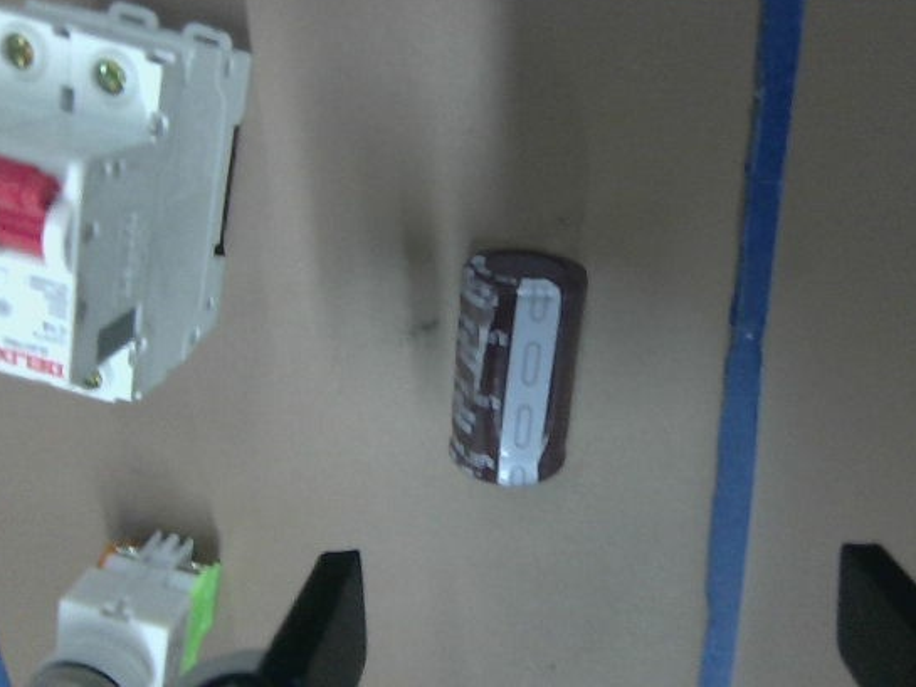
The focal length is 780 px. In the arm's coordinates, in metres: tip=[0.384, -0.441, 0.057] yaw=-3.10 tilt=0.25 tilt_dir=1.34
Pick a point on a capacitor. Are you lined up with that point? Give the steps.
Capacitor: at (523, 299)
Spot straight below the gripper: (593, 426)
Gap right in the picture ≈ -0.017 m
Gap up in the picture ≈ 0.048 m
Picture right, in the arm's axes = (cos(yaw), sin(yaw)) = (cos(-3.10), sin(-3.10)) = (-0.999, -0.042)
Picture up, in the arm's axes = (-sin(yaw), cos(yaw)) = (0.042, -0.999)
Move = gap right × picture right + gap up × picture up = -0.017 × (-0.999, -0.042) + 0.048 × (0.042, -0.999) = (0.019, -0.047) m
New position = tip + move = (0.384, -0.441) + (0.019, -0.047) = (0.403, -0.488) m
Length of the move = √(0.019² + (-0.047)²) = 0.051 m
Lined up (within 0.02 m)? 0.051 ≥ 0.02, so no
